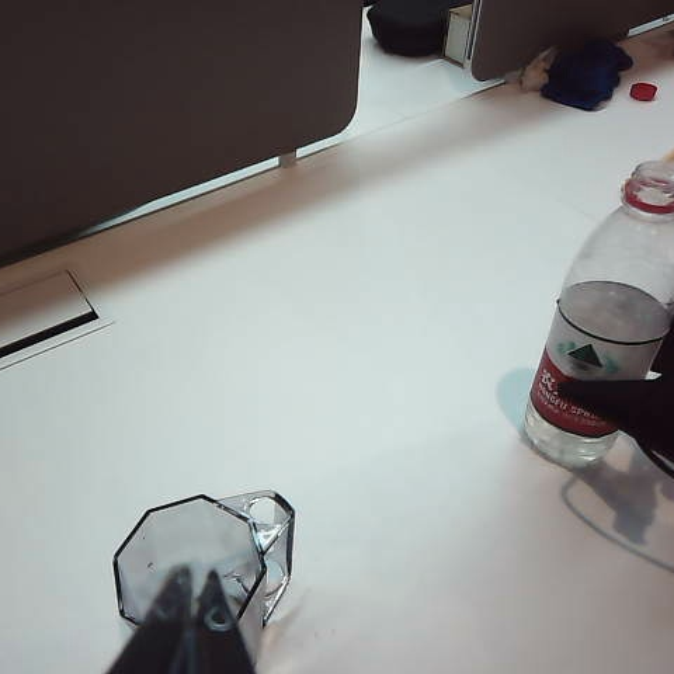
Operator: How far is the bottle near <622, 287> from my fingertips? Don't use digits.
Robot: Three hundred fifty-nine millimetres
